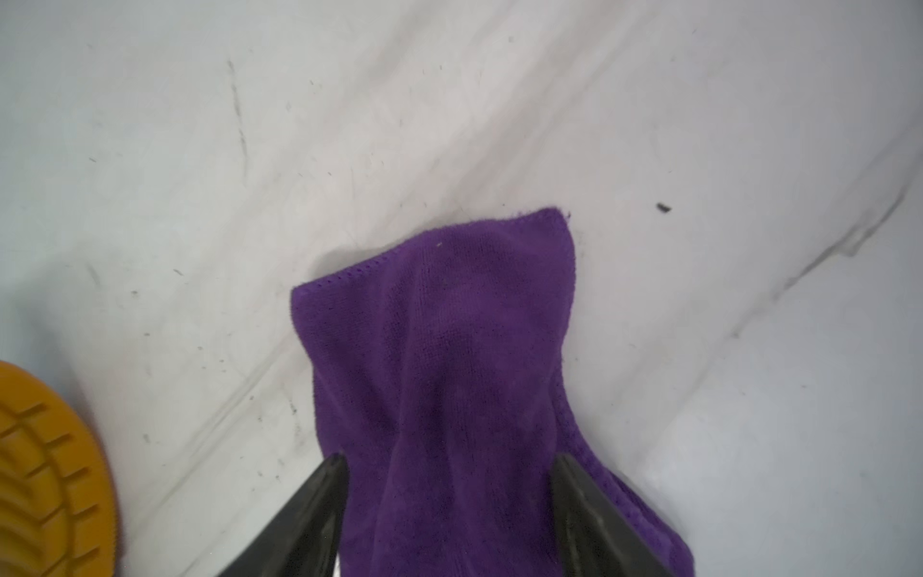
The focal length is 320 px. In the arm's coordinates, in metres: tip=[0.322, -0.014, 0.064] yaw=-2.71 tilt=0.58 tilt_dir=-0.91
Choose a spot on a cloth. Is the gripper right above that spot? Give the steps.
Cloth: at (449, 374)
Where the gripper would land: (467, 423)
Error right in the image ~ -0.003 m
Error up in the image ~ 0.025 m
Image right, in the arm's axes = (cos(yaw), sin(yaw)) = (cos(-2.71), sin(-2.71)) = (-0.908, -0.418)
Image up, in the arm's axes = (-sin(yaw), cos(yaw)) = (0.418, -0.908)
Move = error right * image right + error up * image up = -0.003 * (-0.908, -0.418) + 0.025 * (0.418, -0.908) = (0.013, -0.021) m
Goal = tip + move = (0.322, -0.014) + (0.013, -0.021) = (0.335, -0.035) m
Distance to move = sqrt(0.013**2 + (-0.021)**2) = 0.025 m
Lined up (within 0.02 m)? 0.025 >= 0.02, so no
